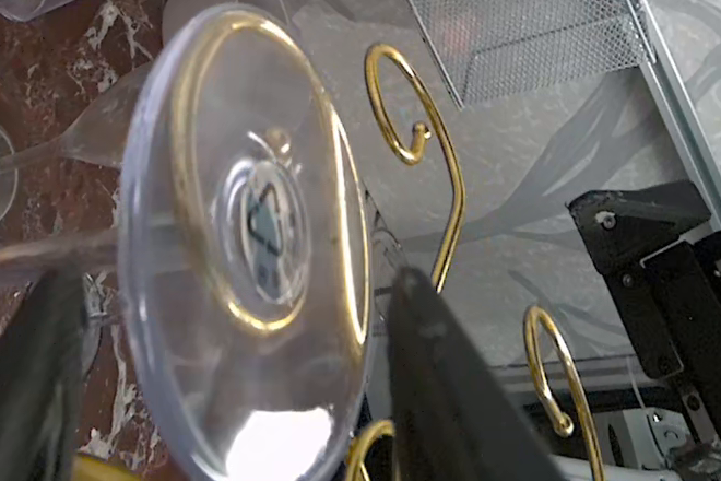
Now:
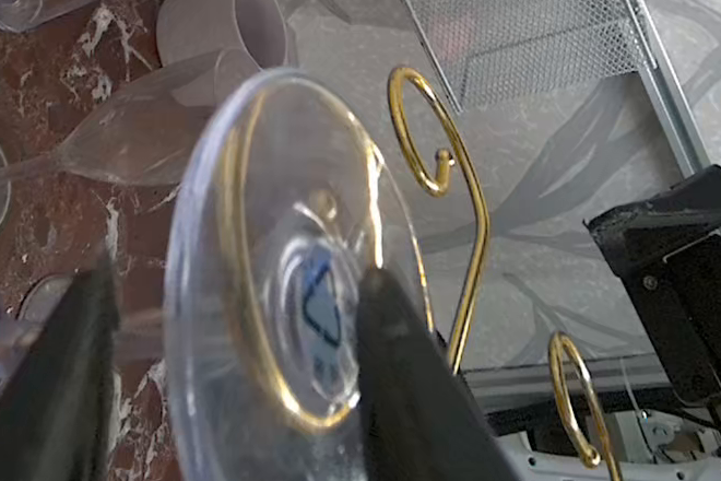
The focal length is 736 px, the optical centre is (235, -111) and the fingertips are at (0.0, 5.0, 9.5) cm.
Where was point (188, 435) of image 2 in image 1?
[141, 338]
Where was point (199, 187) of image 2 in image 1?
[150, 115]
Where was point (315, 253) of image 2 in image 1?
[260, 173]
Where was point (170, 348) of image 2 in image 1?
[124, 261]
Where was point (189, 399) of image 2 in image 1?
[141, 306]
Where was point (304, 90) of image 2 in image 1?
[257, 30]
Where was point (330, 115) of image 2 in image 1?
[280, 51]
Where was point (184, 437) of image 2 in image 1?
[137, 340]
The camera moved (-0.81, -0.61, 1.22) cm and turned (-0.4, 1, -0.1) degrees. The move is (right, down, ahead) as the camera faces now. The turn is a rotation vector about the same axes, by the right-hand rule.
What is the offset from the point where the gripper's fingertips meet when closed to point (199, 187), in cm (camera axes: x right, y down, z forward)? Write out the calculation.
Match in image 1: (150, 115)
Lens distortion: small
Corrected for the turn = (150, 115) rotated by (0.4, -1, 0.1) degrees = (137, 110)
Parallax in y = 110 - 187 = -77 px
Pixels from centre = 110 - (-111) = 221 px
Depth = (focal length * move down - pixels from centre * move ahead) / parallax = (736 * (-0.61) - 221 * 1.22) / (-77) = (-448.96 - 269.62) / (-77) = -718.58 / (-77) = 9.3 cm
Right of the camera ~ -0.5 cm
Down from the camera ~ 3.5 cm
From the fingertips = (right, down, depth) - fingertips = (-0.5, 3.5, 9.3) - (0.0, 5.0, 9.5) = (-0.5, -1.5, -0.2) cm
Between the fingers? maybe
